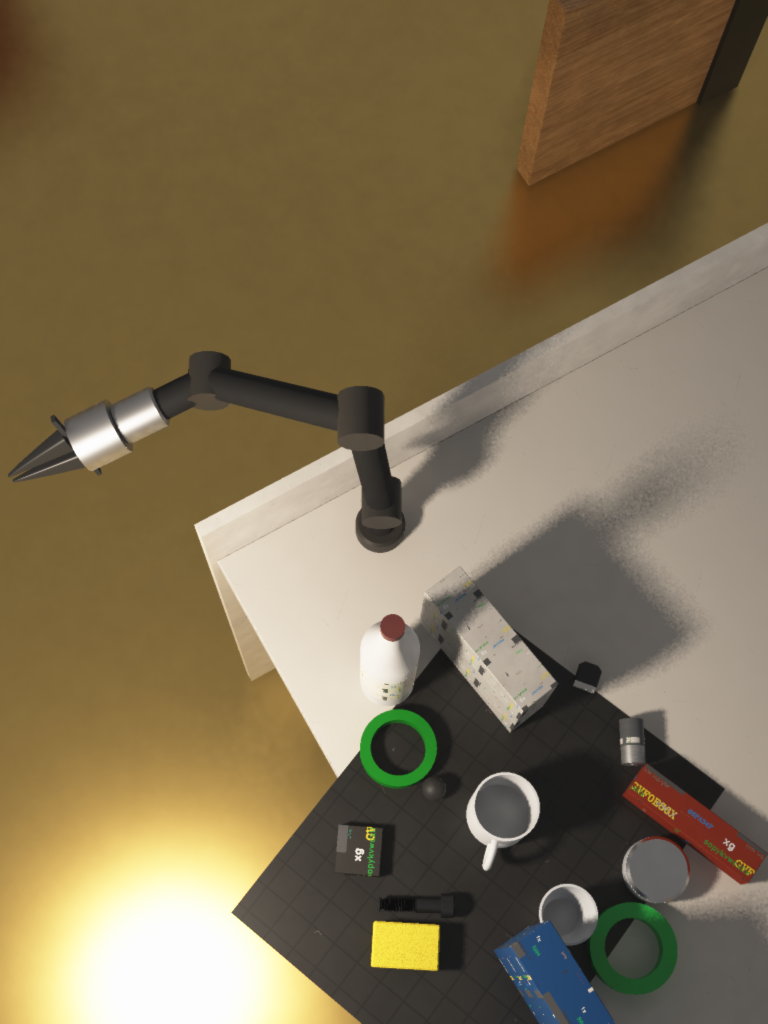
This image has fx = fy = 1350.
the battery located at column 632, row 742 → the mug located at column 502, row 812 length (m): 0.20
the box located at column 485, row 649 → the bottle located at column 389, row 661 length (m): 0.14
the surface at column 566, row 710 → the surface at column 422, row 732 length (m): 0.21
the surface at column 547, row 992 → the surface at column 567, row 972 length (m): 0.03
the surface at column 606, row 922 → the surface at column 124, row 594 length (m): 1.34
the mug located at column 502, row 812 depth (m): 1.83
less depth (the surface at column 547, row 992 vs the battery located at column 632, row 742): surface at column 547, row 992
